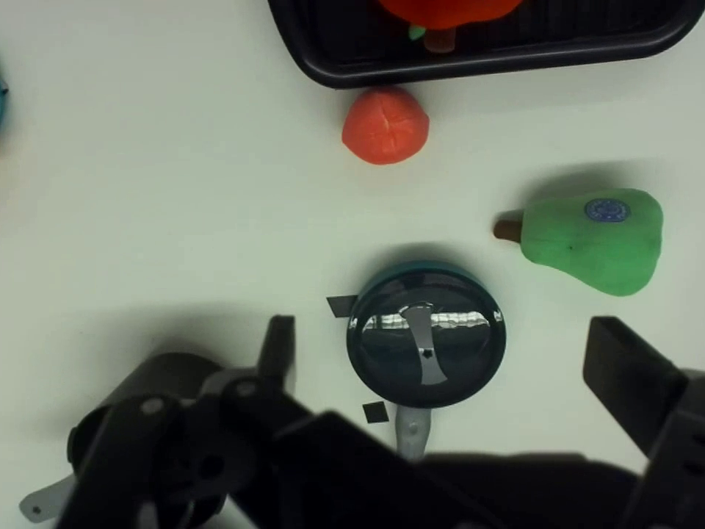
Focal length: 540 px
The estimated depth of the lid at pixel (460,366) from the camera is 0.389m.
Comparing the point at (180,144) with the point at (456,410), the nearer to the camera is the point at (180,144).
Looking through the camera, the point at (584,500) is about 0.088m away.
